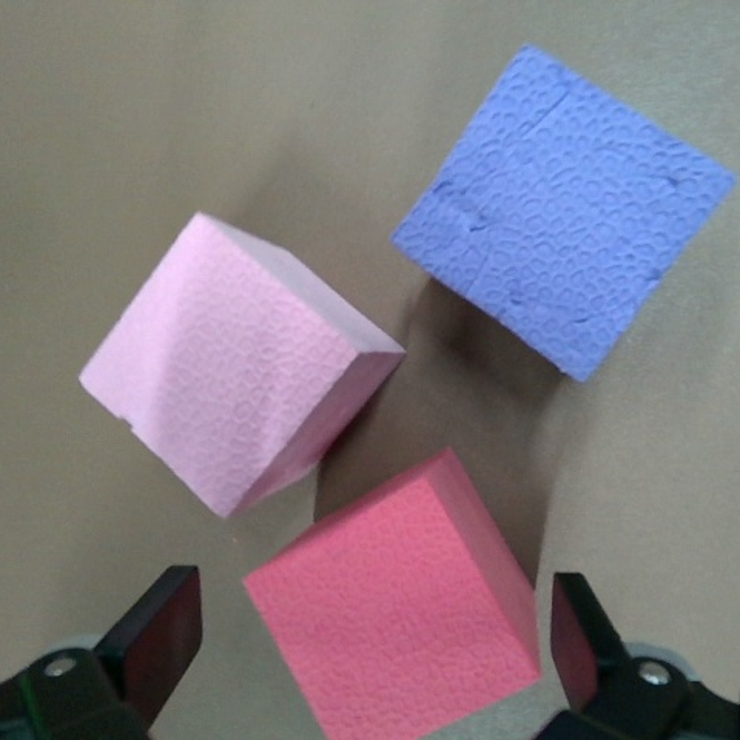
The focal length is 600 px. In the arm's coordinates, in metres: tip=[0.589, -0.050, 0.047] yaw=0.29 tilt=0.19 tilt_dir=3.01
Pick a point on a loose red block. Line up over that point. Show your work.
Loose red block: pixel (393, 618)
Where the gripper would land: (377, 602)
Error right in the image ≈ 0.006 m
Error up in the image ≈ -0.002 m
Image right, in the arm's axes = (cos(yaw), sin(yaw)) = (cos(0.29), sin(0.29)) = (0.958, 0.286)
Image up, in the arm's axes = (-sin(yaw), cos(yaw)) = (-0.286, 0.958)
Move = error right × image right + error up × image up = 0.006 × (0.958, 0.286) + (-0.002) × (-0.286, 0.958) = (0.006, 0.000) m
Goal = tip + move = (0.589, -0.050) + (0.006, 0.000) = (0.595, -0.050) m
Distance to move = √(0.006² + 0.000²) = 0.006 m
Already lined up (within 0.02 m)? 0.006 < 0.02, so yes
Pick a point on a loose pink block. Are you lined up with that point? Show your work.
Loose pink block: pixel (233, 363)
Where the gripper would land: (377, 602)
Error right in the image ≈ -0.037 m
Error up in the image ≈ 0.066 m
Image right, in the arm's axes = (cos(yaw), sin(yaw)) = (cos(0.29), sin(0.29)) = (0.958, 0.286)
Image up, in the arm's axes = (-sin(yaw), cos(yaw)) = (-0.286, 0.958)
Move = error right × image right + error up × image up = -0.037 × (0.958, 0.286) + 0.066 × (-0.286, 0.958) = (-0.054, 0.053) m
Goal = tip + move = (0.589, -0.050) + (-0.054, 0.053) = (0.535, 0.003) m
Distance to move = √((-0.054)² + 0.053²) = 0.076 m
Lined up (within 0.02 m)? 0.076 ≥ 0.02, so no
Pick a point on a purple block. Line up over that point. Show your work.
Purple block: pixel (565, 208)
Where the gripper would land: (377, 602)
Error right in the image ≈ 0.050 m
Error up in the image ≈ 0.102 m
Image right, in the arm's axes = (cos(yaw), sin(yaw)) = (cos(0.29), sin(0.29)) = (0.958, 0.286)
Image up, in the arm's axes = (-sin(yaw), cos(yaw)) = (-0.286, 0.958)
Move = error right × image right + error up × image up = 0.050 × (0.958, 0.286) + 0.102 × (-0.286, 0.958) = (0.019, 0.112) m
Goal = tip + move = (0.589, -0.050) + (0.019, 0.112) = (0.608, 0.062) m
Distance to move = √(0.019² + 0.112²) = 0.114 m
Already lined up (within 0.02 m)? 0.114 ≥ 0.02, so no
